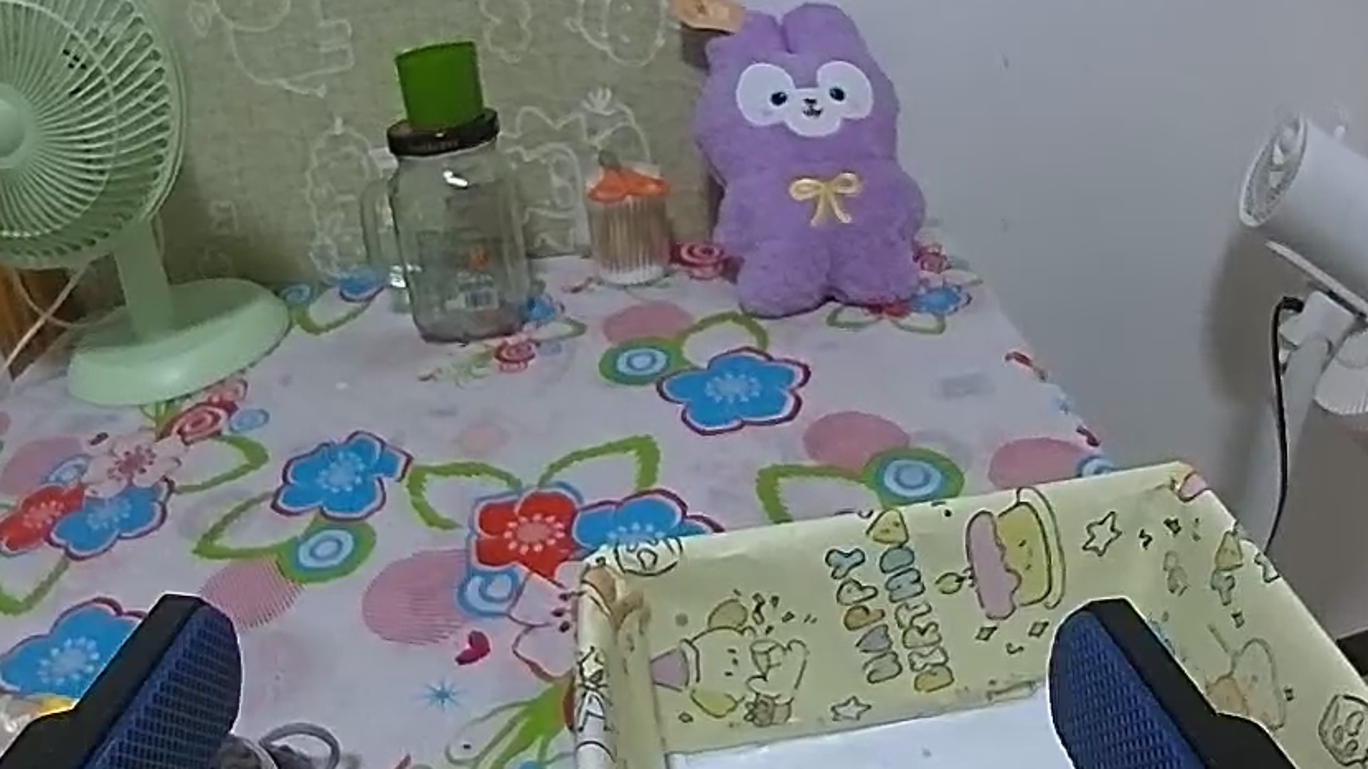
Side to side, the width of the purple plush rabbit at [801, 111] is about 0.119 m.
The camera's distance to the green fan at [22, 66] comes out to 0.485 m.
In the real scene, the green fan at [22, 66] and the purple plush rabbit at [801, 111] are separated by 0.480 m, point to point.
